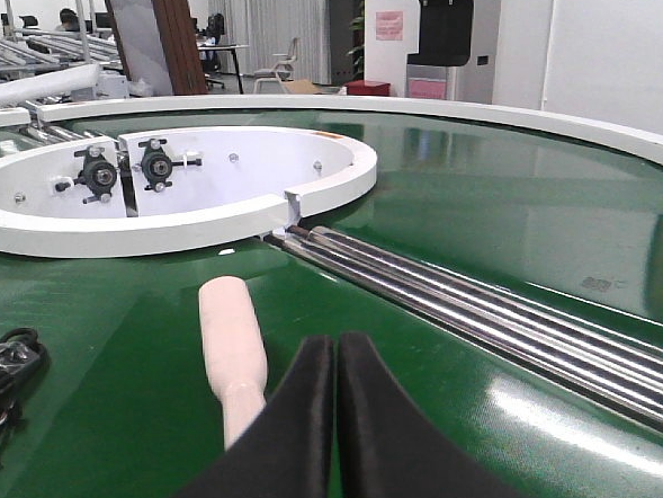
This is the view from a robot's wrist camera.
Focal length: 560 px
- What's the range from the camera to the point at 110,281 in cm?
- ~57.1 cm
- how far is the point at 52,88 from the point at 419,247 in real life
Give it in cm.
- ~160.9 cm
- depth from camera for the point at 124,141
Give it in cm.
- ~106.2 cm
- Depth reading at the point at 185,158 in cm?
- ~112.1 cm
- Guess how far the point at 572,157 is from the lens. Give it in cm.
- ~103.5 cm
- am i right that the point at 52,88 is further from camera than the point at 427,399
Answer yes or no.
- Yes
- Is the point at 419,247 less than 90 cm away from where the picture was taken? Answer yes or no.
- Yes
